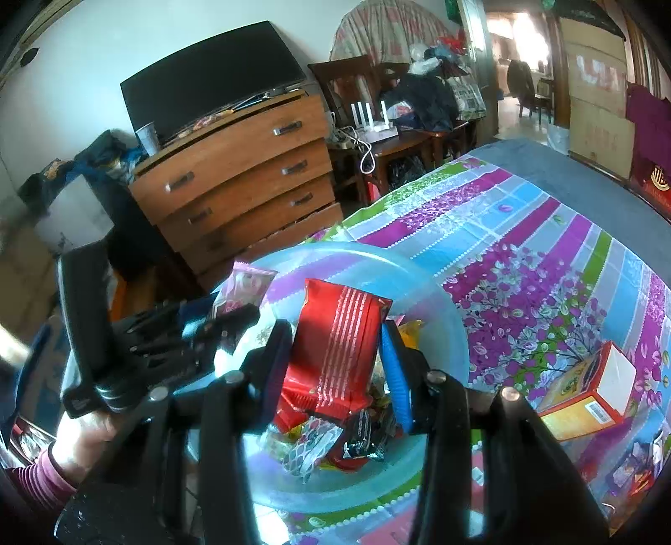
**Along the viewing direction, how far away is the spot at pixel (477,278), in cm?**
41.4

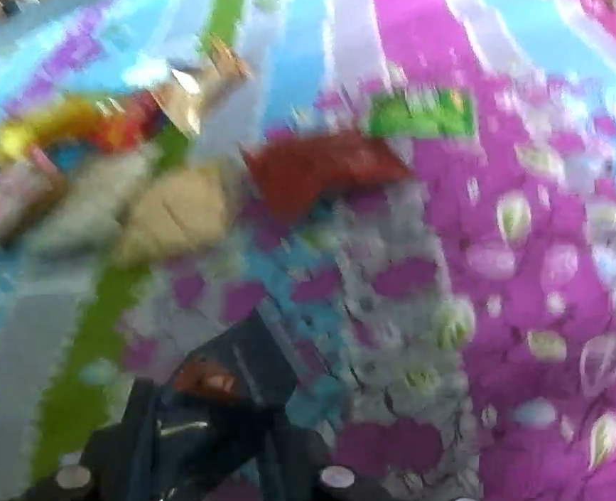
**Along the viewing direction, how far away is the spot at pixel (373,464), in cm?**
13.2

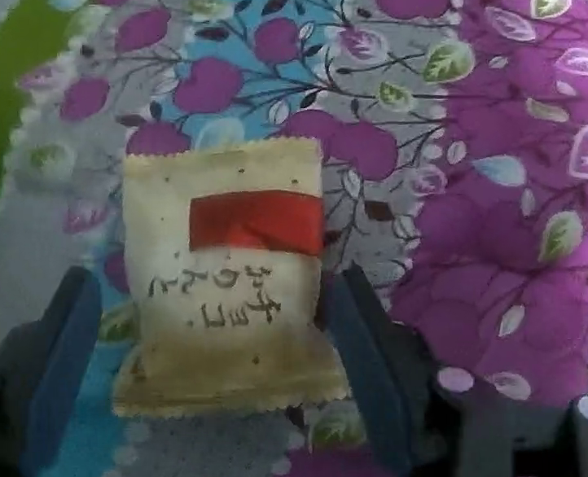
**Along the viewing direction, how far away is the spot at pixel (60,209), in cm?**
14.6

